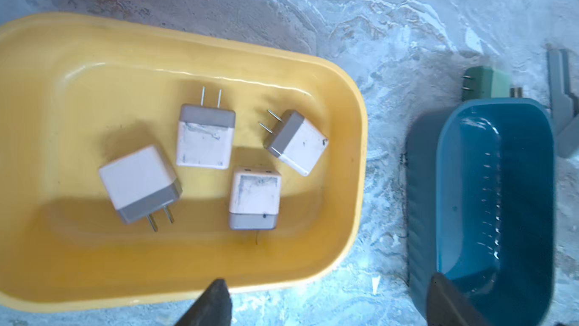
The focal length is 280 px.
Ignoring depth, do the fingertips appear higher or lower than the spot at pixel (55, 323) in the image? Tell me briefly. In the image, the fingertips appear higher than the spot at pixel (55, 323).
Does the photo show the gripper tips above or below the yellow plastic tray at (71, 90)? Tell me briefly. The gripper tips appear below the yellow plastic tray at (71, 90) in the photo.
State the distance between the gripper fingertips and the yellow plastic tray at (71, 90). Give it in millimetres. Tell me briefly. About 238 millimetres.
